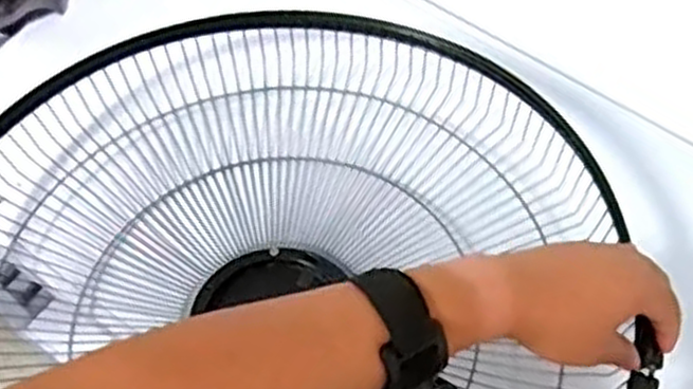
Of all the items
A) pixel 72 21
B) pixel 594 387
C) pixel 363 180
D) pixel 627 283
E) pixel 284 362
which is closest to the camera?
pixel 284 362

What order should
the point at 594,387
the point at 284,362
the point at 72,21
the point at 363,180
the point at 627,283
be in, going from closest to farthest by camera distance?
the point at 284,362, the point at 627,283, the point at 594,387, the point at 363,180, the point at 72,21

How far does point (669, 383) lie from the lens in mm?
579

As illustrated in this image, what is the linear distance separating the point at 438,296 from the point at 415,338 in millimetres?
24

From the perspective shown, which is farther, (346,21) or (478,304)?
(346,21)

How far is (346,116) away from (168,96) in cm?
15.3

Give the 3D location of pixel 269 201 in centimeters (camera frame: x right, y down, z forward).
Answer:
(-6.2, 0.7, 68.9)

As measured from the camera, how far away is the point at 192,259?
67.6 cm

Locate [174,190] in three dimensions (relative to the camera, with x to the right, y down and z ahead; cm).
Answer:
(-13.7, -0.1, 68.1)

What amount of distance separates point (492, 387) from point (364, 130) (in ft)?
0.83

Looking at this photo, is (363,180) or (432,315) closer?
(432,315)

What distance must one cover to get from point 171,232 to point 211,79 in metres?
0.15

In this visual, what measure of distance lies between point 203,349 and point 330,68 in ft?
1.33

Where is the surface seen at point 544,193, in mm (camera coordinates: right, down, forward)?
(155, 0, 646)

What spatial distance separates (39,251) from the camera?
0.66 metres

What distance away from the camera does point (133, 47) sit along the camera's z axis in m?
0.69

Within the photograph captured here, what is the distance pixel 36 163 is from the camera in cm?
68.7

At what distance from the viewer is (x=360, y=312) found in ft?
1.28

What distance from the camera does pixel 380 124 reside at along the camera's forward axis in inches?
27.86

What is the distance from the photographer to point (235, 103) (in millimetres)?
720

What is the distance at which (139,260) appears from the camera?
0.66m

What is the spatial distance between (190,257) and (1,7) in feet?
0.97

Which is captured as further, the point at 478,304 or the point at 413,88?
the point at 413,88
